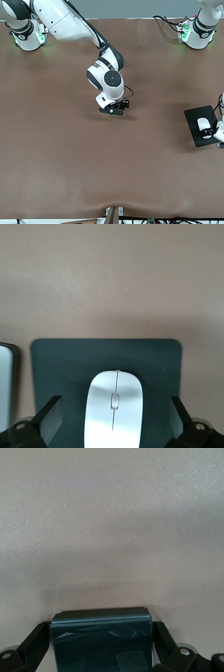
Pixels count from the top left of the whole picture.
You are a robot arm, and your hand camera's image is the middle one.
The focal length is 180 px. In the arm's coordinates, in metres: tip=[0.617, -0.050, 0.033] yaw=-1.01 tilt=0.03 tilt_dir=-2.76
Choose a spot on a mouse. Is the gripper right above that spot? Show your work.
Mouse: at (115, 394)
Spot straight below the gripper: (117, 396)
Error right in the image ~ -0.002 m
Error up in the image ~ 0.002 m
Image right, in the arm's axes = (cos(yaw), sin(yaw)) = (cos(-1.01), sin(-1.01)) = (0.532, -0.847)
Image up, in the arm's axes = (-sin(yaw), cos(yaw)) = (0.847, 0.532)
Move = error right * image right + error up * image up = -0.002 * (0.532, -0.847) + 0.002 * (0.847, 0.532) = (0.001, 0.003) m
Goal = tip + move = (0.617, -0.050) + (0.001, 0.003) = (0.618, -0.047) m
Length of the move = sqrt(0.001**2 + 0.003**2) = 0.003 m
Lined up (within 0.02 m)? 0.003 < 0.02, so yes
